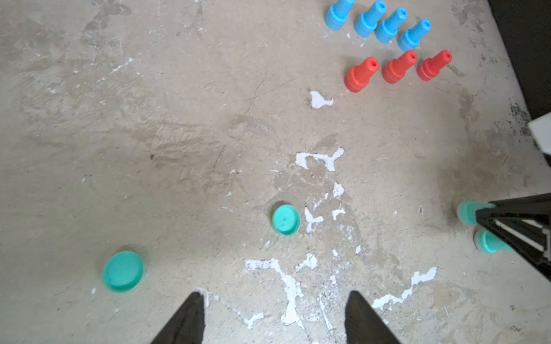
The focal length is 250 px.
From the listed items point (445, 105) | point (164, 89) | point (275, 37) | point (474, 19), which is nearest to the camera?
point (164, 89)

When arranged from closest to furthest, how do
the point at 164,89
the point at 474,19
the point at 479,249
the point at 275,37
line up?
the point at 164,89 → the point at 275,37 → the point at 479,249 → the point at 474,19

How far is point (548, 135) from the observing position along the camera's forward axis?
7.70 inches

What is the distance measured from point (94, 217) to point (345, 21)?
0.330m

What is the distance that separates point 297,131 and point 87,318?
22.1 centimetres

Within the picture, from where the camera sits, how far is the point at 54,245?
177 millimetres

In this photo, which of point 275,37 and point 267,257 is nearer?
point 267,257

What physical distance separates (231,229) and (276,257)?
0.151 ft

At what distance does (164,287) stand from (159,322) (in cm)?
2.2

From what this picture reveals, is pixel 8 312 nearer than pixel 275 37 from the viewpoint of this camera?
Yes

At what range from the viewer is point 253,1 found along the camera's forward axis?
0.943 feet

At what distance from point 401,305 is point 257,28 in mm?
317

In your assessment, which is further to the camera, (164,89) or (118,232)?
(164,89)

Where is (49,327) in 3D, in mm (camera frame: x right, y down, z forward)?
(-147, 95, 167)

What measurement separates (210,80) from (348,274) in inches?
8.77

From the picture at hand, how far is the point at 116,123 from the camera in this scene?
0.208m

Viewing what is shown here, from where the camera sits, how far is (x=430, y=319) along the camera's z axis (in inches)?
10.40

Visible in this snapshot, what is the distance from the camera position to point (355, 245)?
0.255m

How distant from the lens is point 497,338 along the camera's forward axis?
287 millimetres

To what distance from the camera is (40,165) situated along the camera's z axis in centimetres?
18.5

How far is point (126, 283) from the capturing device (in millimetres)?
184

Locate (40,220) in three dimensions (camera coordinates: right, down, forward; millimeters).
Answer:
(-164, 32, 178)

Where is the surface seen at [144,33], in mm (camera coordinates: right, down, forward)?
(-124, -123, 235)
